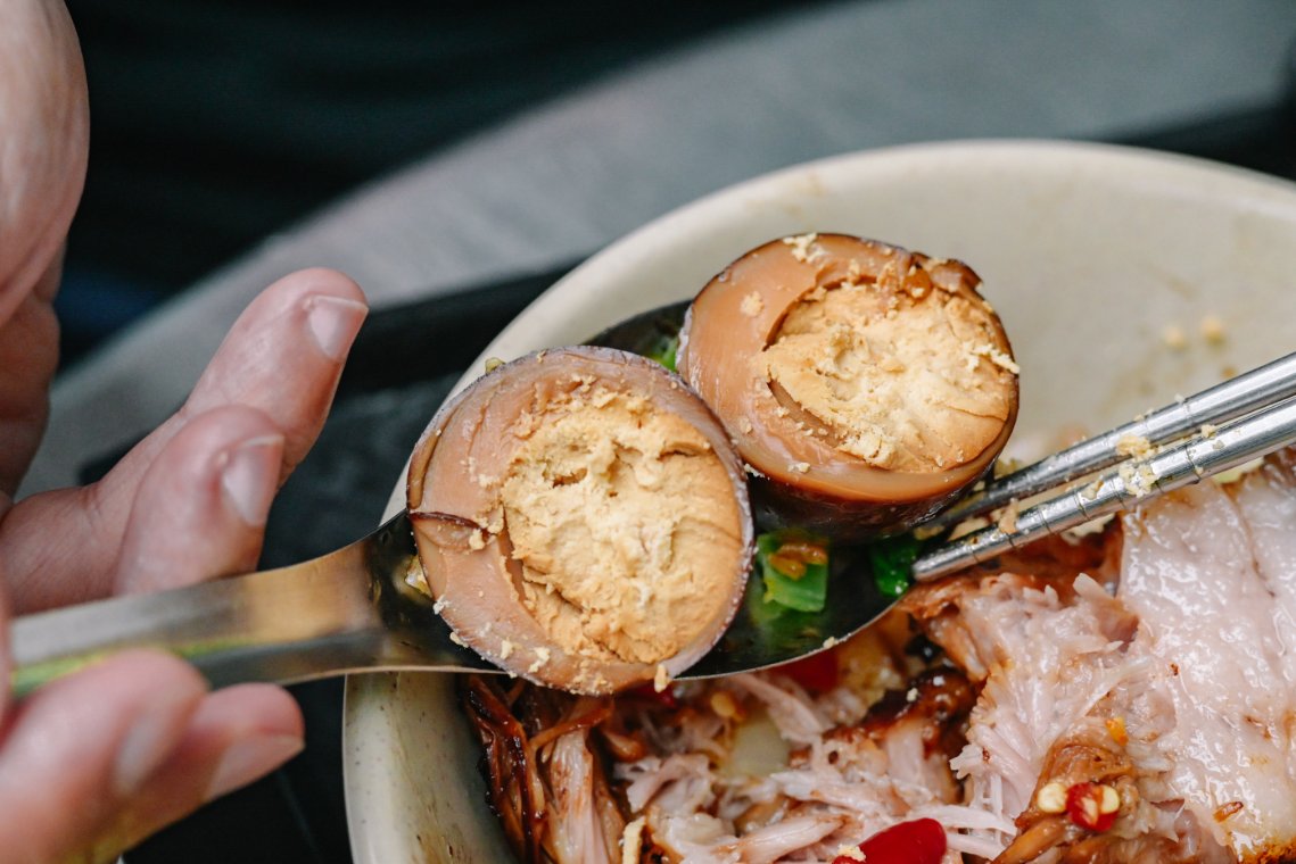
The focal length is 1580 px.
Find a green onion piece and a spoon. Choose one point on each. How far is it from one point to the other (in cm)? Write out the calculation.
Green onion piece: at (786, 584), depth ≈ 21.9 cm
Spoon: at (382, 606), depth ≈ 19.4 cm
Gap across the image ≈ 5.2 cm
Depth gap = 21.9 − 19.4 = 2.5 cm
Distance = √(gap across the image² + depth gap²) = √(5.2² + 2.5²) = 5.8 cm
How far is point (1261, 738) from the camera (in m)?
0.20
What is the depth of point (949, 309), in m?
0.22
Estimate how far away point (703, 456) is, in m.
0.20
